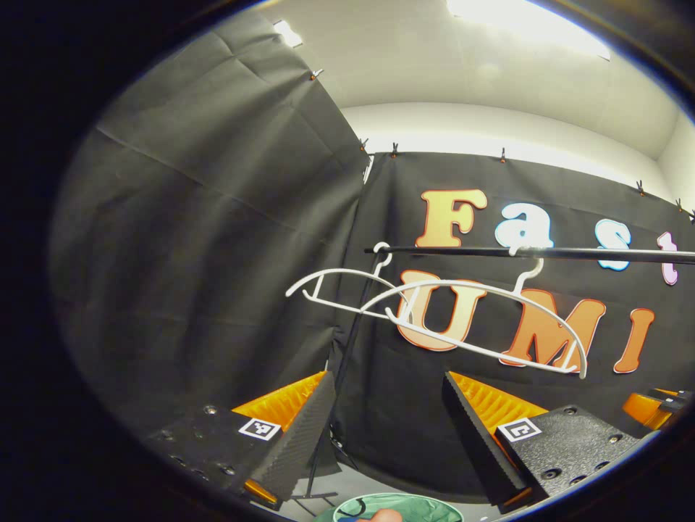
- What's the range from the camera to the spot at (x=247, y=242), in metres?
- 0.617 metres
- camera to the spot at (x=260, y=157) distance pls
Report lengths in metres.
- 0.588 metres
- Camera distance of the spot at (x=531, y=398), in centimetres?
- 45.8 centimetres
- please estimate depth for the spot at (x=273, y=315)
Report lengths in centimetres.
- 72.2 centimetres
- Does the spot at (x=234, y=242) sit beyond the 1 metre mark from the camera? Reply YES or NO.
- NO
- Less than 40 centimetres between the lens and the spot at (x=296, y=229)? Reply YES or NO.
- NO
